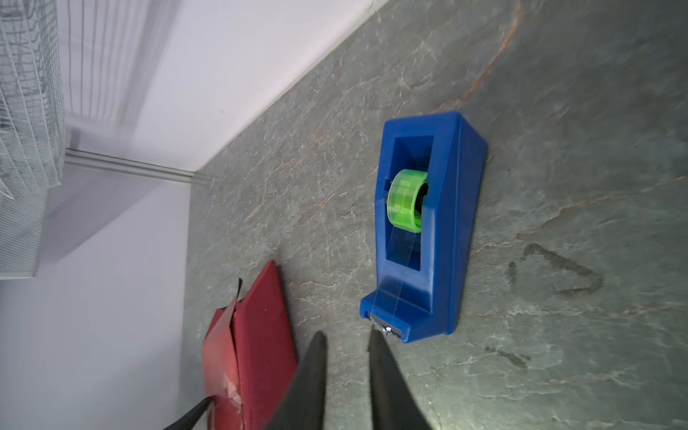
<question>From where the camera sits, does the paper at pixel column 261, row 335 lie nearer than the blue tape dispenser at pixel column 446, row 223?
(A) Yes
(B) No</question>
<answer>(B) No</answer>
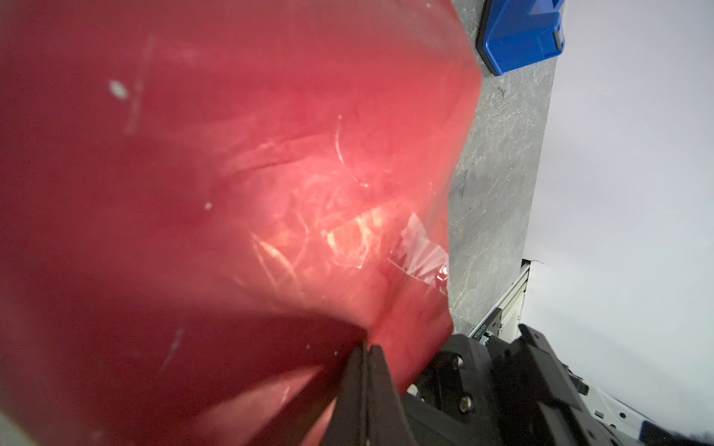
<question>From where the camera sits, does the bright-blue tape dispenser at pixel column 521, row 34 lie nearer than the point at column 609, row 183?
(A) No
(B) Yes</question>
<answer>(B) Yes</answer>
